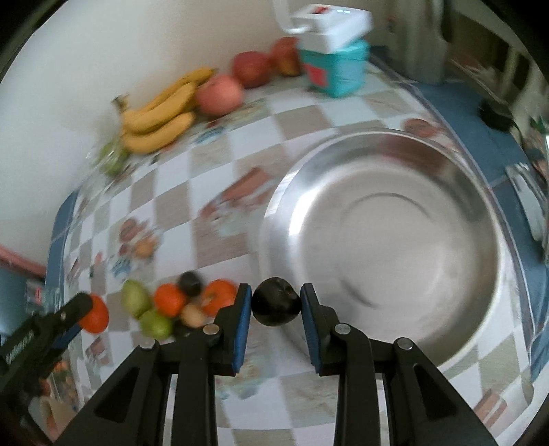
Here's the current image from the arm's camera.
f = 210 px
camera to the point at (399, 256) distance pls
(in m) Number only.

0.164

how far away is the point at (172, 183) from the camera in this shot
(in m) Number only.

0.265

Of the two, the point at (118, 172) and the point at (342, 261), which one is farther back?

point at (118, 172)

